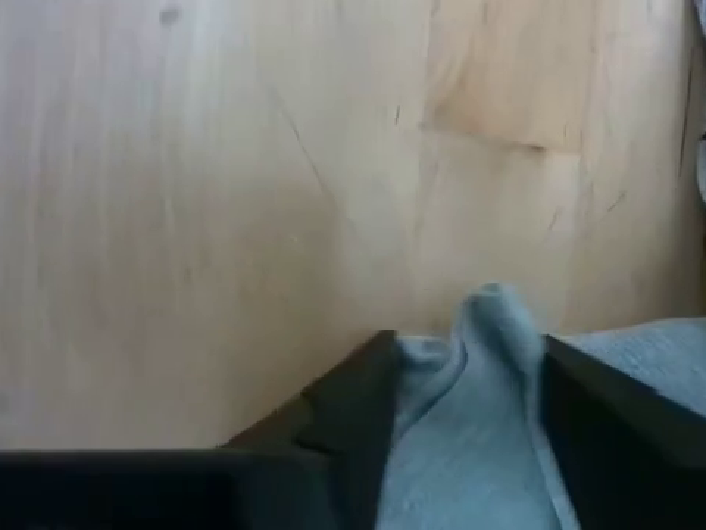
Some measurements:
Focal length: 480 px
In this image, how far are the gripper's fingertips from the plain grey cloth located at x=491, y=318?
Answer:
1.0 centimetres
